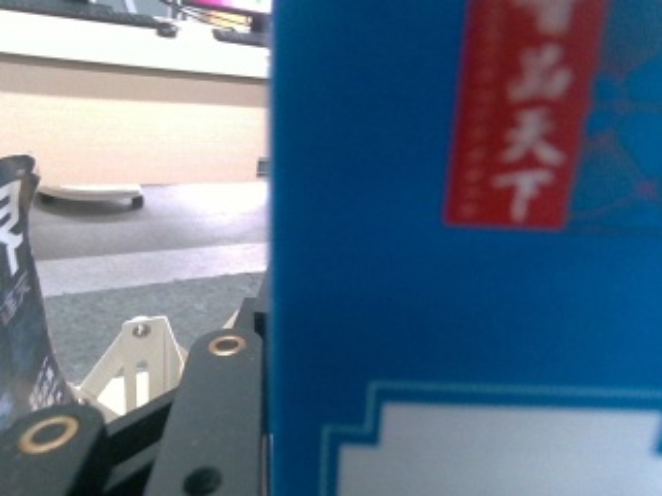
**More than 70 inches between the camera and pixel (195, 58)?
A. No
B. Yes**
A.

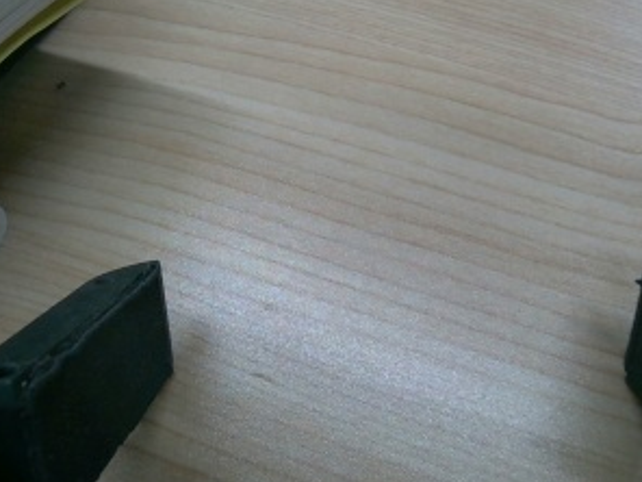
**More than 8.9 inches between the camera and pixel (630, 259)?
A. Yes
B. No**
B.

